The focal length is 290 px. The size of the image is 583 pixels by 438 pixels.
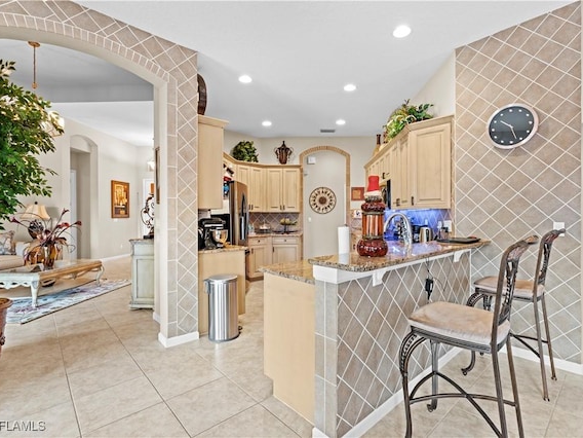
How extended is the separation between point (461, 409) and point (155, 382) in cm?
215

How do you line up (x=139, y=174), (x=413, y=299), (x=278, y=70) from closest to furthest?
(x=413, y=299) → (x=278, y=70) → (x=139, y=174)

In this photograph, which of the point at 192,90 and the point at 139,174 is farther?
the point at 139,174

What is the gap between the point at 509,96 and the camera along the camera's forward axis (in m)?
2.66

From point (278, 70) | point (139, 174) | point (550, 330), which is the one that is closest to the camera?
point (550, 330)

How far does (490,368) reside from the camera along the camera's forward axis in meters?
2.34

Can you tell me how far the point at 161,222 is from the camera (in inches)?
120

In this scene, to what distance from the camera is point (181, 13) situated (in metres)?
2.51

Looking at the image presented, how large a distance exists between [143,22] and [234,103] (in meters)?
2.14

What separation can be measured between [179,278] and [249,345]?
0.96 metres

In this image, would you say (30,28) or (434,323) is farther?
(30,28)

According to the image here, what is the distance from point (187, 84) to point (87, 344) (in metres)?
2.73

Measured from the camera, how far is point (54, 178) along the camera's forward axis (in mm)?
6313

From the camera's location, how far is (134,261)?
3936 millimetres

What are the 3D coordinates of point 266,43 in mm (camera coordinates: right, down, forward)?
(-245, -1755, 2963)

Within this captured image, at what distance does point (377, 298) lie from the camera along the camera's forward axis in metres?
1.76

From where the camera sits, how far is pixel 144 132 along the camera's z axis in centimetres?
728

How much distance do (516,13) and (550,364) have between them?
2.92 metres

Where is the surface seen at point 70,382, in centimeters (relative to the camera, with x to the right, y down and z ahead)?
(-165, 122, 227)

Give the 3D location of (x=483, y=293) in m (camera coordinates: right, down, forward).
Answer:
(1.48, 0.57, 2.20)

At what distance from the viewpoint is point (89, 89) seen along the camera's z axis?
15.9 ft

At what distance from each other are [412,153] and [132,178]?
800 cm

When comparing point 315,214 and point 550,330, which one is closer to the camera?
point 550,330
